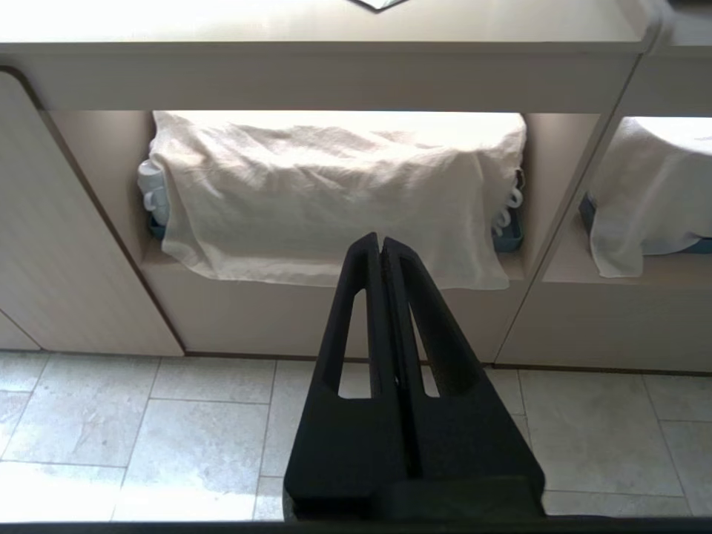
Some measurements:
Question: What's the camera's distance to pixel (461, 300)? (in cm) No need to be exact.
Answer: 106

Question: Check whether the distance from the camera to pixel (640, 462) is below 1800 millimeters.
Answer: Yes.

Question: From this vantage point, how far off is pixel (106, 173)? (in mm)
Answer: 858

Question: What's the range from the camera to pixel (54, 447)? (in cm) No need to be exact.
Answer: 117

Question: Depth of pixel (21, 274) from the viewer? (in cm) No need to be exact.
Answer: 102

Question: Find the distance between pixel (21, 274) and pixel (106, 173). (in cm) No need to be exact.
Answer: 37

